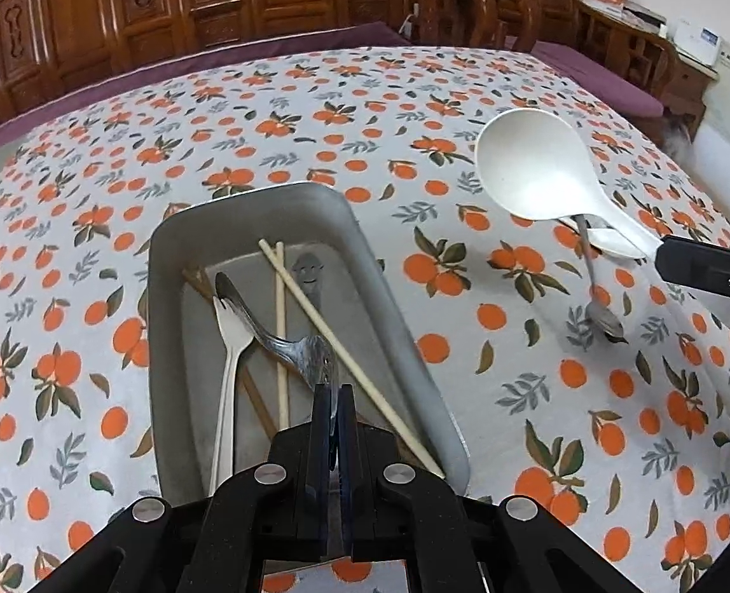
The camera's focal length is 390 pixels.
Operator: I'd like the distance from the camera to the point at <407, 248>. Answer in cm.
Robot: I'd estimate 28.5 cm.
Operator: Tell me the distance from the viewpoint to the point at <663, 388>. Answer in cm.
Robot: 21.7 cm.
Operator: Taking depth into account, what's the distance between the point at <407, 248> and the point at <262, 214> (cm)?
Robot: I get 10.7 cm.
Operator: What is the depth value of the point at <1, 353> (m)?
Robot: About 0.207 m from the camera.
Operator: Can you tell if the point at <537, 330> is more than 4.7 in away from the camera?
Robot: Yes.
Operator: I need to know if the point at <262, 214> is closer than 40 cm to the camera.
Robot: Yes.
